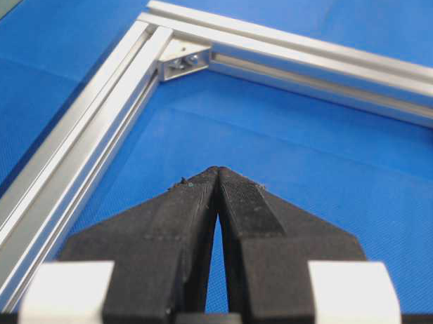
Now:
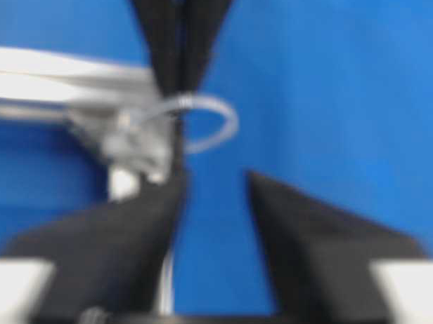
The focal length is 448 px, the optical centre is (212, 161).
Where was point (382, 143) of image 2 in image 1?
out of view
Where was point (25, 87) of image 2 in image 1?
out of view
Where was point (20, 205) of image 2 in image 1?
[418, 178]
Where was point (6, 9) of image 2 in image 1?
[381, 39]
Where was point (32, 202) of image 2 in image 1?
[428, 177]
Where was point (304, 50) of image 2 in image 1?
out of view
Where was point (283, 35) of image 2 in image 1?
out of view
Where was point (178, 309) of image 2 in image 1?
out of view
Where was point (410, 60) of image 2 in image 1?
out of view
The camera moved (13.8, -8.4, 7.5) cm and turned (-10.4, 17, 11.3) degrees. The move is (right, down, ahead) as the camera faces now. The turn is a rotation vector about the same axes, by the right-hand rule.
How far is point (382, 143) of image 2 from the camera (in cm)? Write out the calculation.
Same point in image 1: out of view, so can't triangulate
Depth ≈ 30.3 cm
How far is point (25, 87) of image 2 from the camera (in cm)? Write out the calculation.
Same point in image 1: out of view, so can't triangulate
Depth ≈ 23.6 cm
